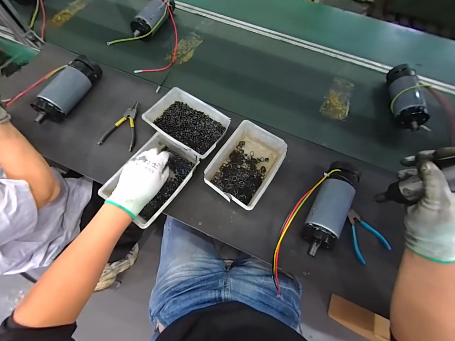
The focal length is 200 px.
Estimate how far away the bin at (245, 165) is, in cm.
51.5
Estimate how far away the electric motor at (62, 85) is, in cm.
58.5
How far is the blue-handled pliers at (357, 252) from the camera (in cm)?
47.3
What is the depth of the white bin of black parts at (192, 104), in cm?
56.2
